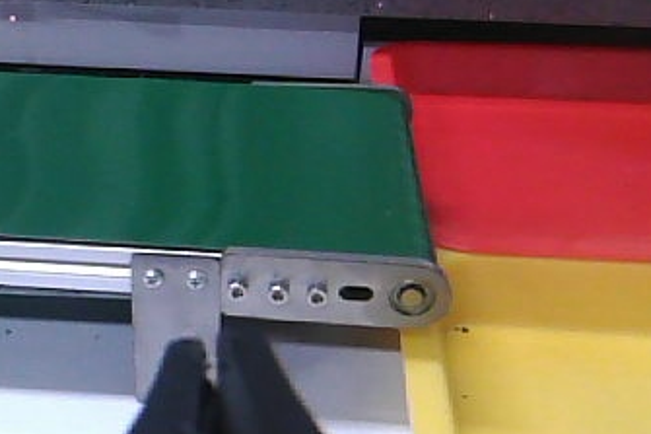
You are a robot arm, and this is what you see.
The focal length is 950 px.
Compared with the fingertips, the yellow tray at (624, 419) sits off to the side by 15.3 centimetres right.
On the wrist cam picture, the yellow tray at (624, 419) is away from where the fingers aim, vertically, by 15.1 centimetres down.
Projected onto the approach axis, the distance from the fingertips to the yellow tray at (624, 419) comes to 20.6 centimetres.
